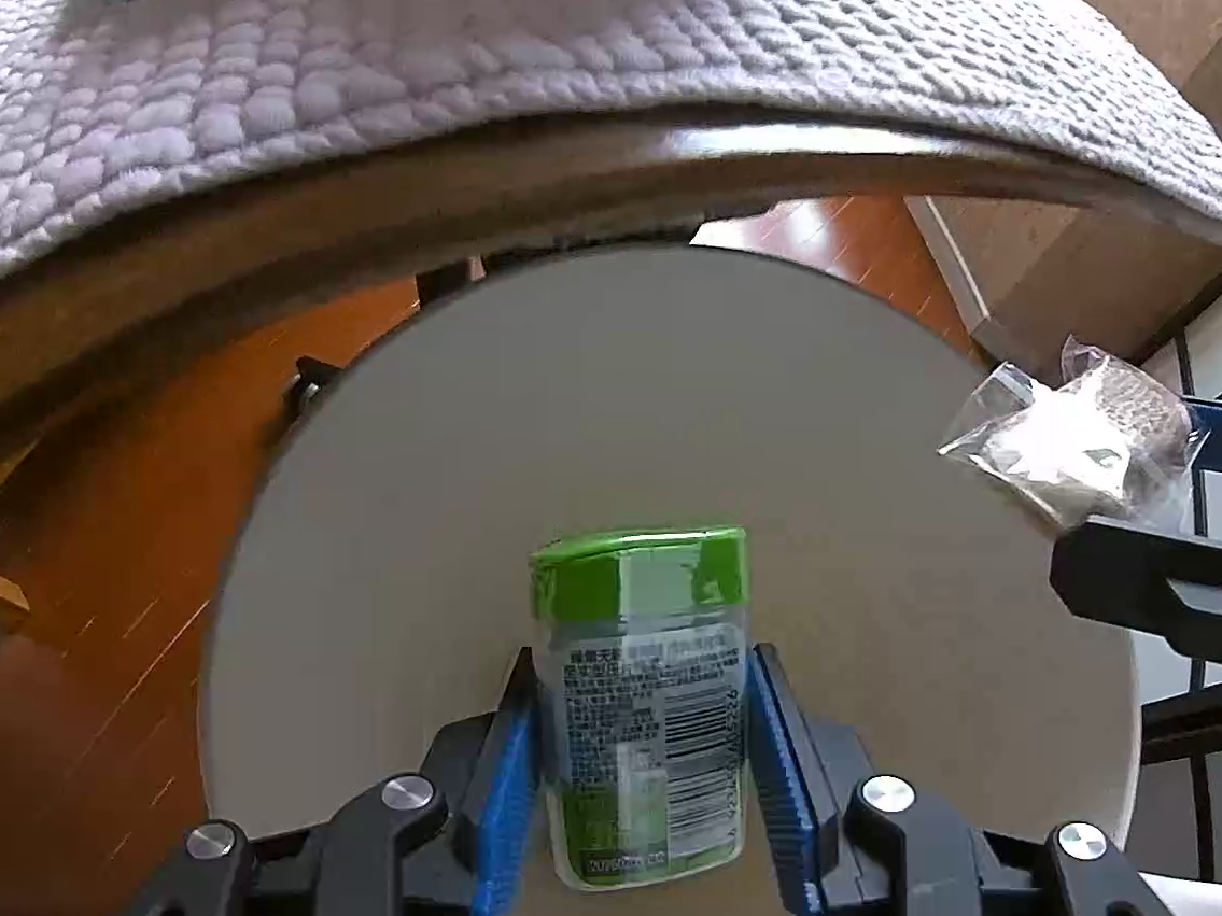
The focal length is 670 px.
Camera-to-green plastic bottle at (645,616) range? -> 100mm
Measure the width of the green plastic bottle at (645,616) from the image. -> 32mm
